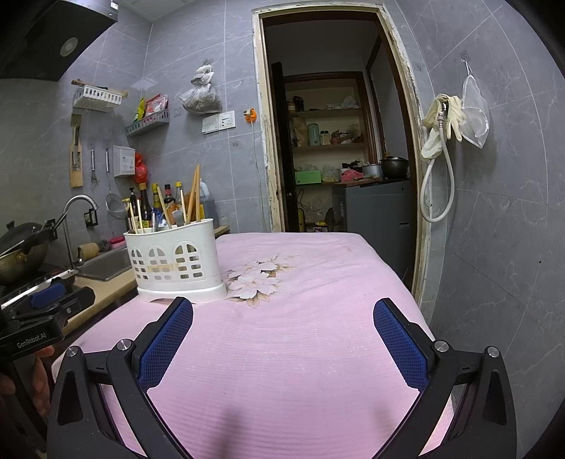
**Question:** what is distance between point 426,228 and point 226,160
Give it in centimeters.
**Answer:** 99.3 cm

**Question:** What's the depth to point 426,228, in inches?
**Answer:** 33.9 in

